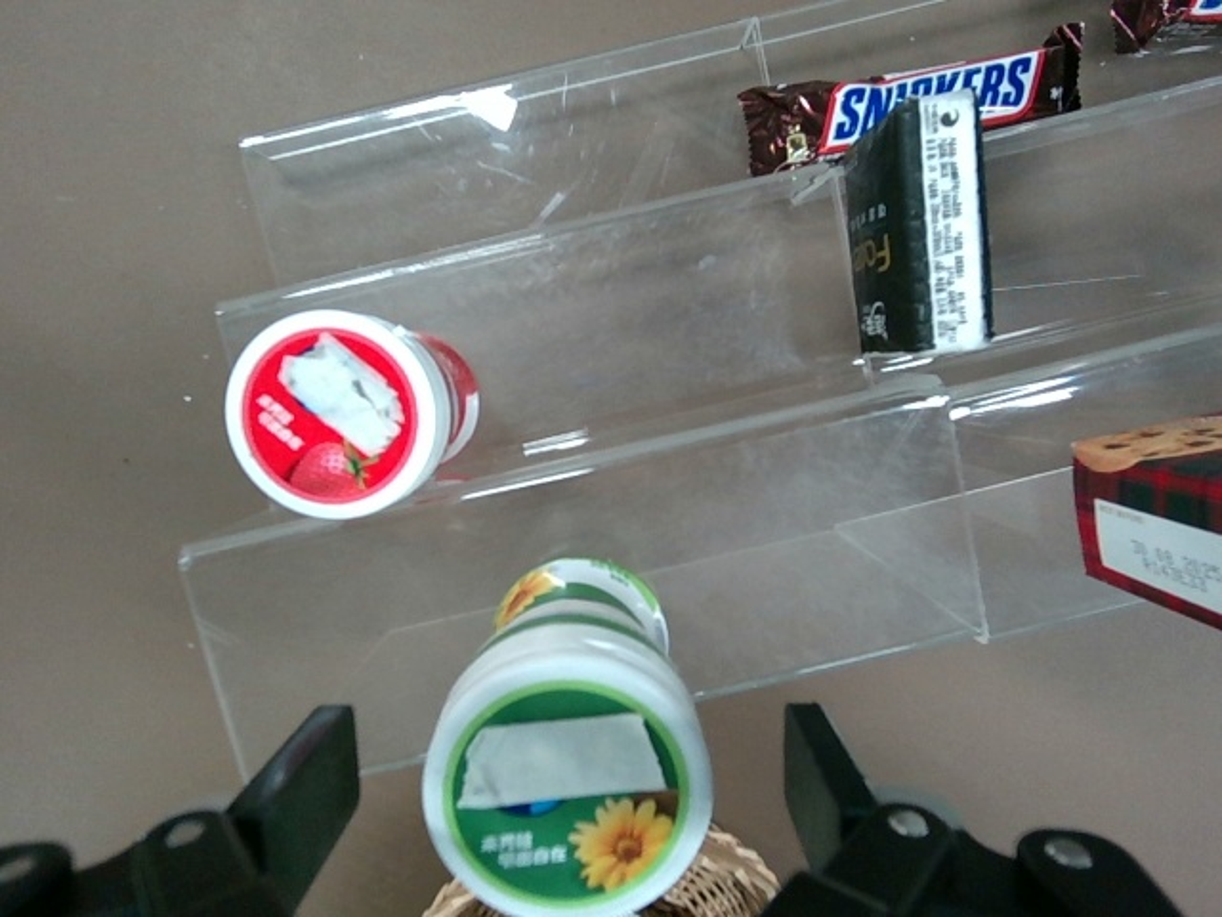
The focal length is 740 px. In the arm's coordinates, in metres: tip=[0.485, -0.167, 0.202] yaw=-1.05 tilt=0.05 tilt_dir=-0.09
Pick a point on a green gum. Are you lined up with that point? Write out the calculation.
Green gum: pixel (568, 772)
Where the gripper would land: (573, 712)
Error right in the picture ≈ 0.000 m
Error up in the picture ≈ -0.001 m
Picture right, in the arm's axes = (cos(yaw), sin(yaw)) = (cos(-1.05), sin(-1.05)) = (0.498, -0.867)
Picture up, in the arm's axes = (-sin(yaw), cos(yaw)) = (0.867, 0.498)
Move = error right × picture right + error up × picture up = 0.000 × (0.498, -0.867) + (-0.001) × (0.867, 0.498) = (-0.001, 0.000) m
New position = tip + move = (0.485, -0.167) + (-0.001, 0.000) = (0.484, -0.167) m
Length of the move = √((-0.001)² + 0.000²) = 0.001 m
Lined up (within 0.02 m)? 0.001 < 0.02, so yes
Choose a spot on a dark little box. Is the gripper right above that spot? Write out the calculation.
Dark little box: pixel (919, 224)
Where the gripper would land: (573, 712)
Error right in the picture ≈ 0.102 m
Error up in the picture ≈ 0.114 m
Picture right, in the arm's axes = (cos(yaw), sin(yaw)) = (cos(-1.05), sin(-1.05)) = (0.498, -0.867)
Picture up, in the arm's axes = (-sin(yaw), cos(yaw)) = (0.867, 0.498)
Move = error right × picture right + error up × picture up = 0.102 × (0.498, -0.867) + 0.114 × (0.867, 0.498) = (0.150, -0.032) m
New position = tip + move = (0.485, -0.167) + (0.150, -0.032) = (0.635, -0.199) m
Length of the move = √(0.150² + (-0.032)²) = 0.153 m
Lined up (within 0.02 m)? 0.153 ≥ 0.02, so no
